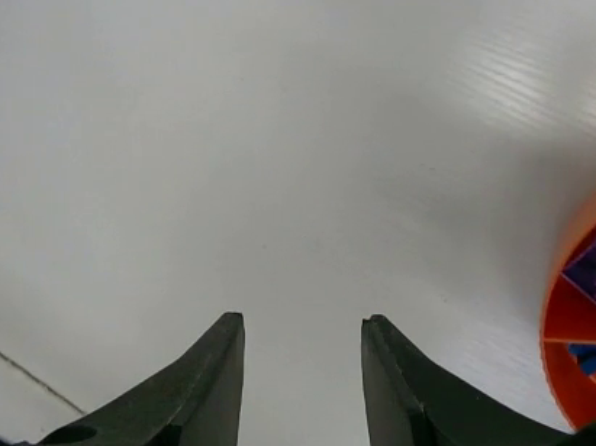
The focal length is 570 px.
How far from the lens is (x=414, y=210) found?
0.35 meters

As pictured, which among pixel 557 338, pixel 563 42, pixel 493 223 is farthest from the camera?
pixel 493 223

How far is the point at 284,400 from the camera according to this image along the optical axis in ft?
1.38

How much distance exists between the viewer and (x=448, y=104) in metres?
0.33

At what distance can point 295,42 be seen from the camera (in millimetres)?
361

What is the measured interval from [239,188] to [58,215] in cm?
17.5

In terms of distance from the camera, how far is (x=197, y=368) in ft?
0.34

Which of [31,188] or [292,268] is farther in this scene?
[31,188]

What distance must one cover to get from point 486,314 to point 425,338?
0.04 meters

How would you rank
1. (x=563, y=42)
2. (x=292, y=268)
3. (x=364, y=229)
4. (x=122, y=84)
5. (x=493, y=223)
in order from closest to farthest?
(x=563, y=42), (x=493, y=223), (x=364, y=229), (x=292, y=268), (x=122, y=84)

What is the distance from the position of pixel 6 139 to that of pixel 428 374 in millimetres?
475

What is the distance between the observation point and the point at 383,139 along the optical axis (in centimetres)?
35.1

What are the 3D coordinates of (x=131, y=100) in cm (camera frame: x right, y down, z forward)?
(-12.1, -8.9, 42.1)

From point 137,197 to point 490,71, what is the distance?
267mm

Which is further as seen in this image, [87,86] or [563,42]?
[87,86]

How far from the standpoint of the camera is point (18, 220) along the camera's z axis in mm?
495

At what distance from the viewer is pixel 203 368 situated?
0.338 feet

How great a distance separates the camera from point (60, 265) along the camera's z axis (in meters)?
0.49

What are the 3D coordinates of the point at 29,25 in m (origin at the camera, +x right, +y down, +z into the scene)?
(-0.206, -0.152, 0.445)

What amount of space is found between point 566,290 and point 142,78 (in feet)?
1.02

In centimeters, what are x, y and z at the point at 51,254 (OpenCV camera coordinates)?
(-20.9, 2.7, 48.7)

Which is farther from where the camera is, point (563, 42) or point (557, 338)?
point (563, 42)

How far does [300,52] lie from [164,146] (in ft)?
0.41
